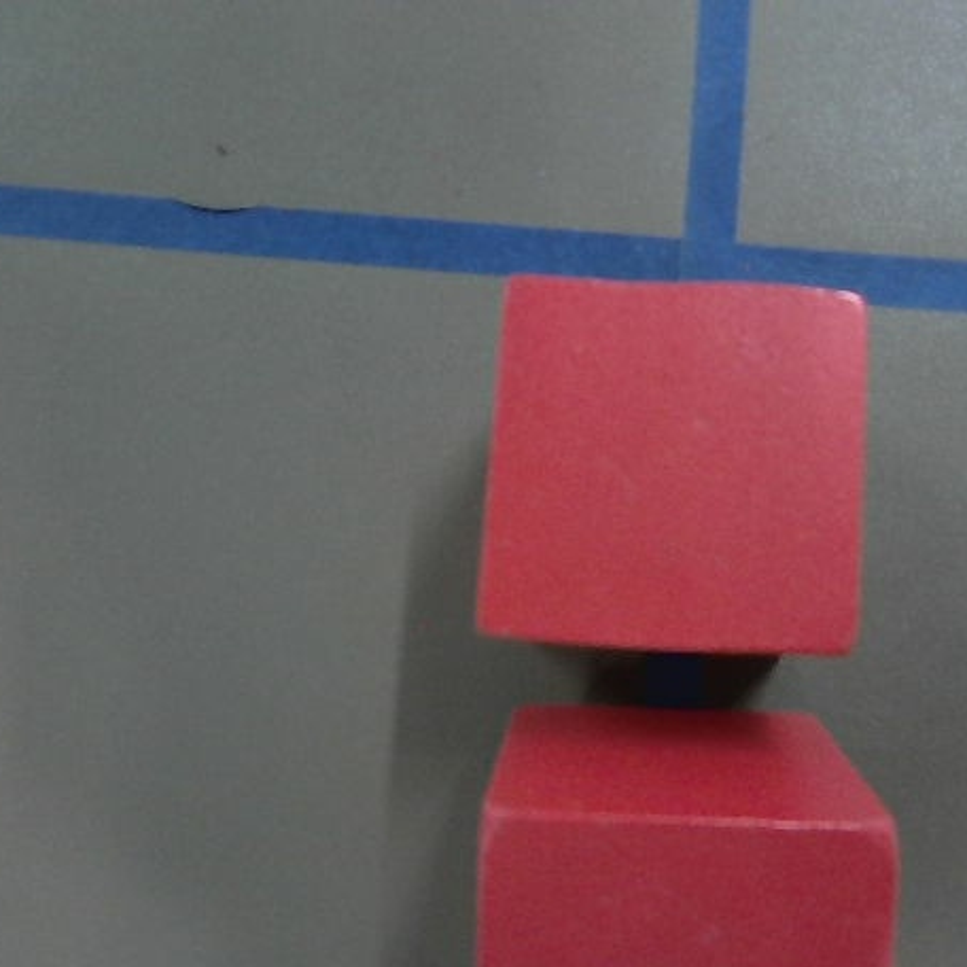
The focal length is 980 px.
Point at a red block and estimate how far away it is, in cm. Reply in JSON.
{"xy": [690, 864], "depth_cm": 11.3}
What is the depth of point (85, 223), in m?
0.190
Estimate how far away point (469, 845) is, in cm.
17.6
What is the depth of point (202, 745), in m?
0.180
